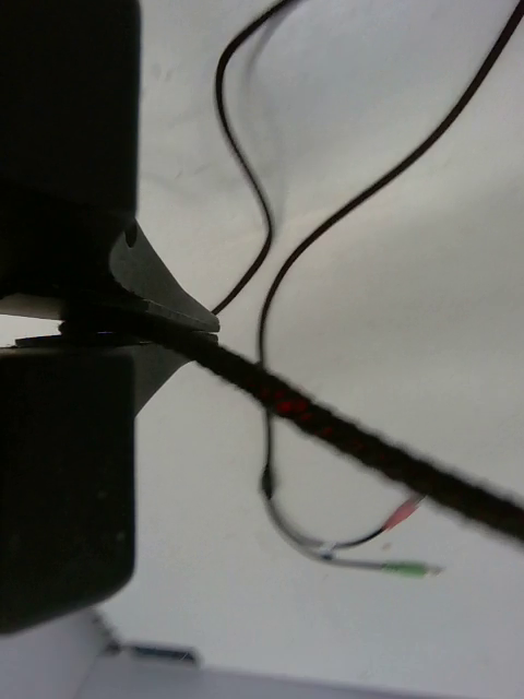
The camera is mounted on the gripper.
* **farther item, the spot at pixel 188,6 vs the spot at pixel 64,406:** the spot at pixel 188,6
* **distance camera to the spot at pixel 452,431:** 29.0 cm
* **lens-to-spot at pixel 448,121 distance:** 21.2 cm
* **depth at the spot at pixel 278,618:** 44.3 cm
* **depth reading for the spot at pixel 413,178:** 22.9 cm
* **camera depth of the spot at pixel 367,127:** 22.3 cm
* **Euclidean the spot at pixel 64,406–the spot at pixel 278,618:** 49.8 cm
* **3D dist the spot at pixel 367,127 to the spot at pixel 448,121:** 3.9 cm
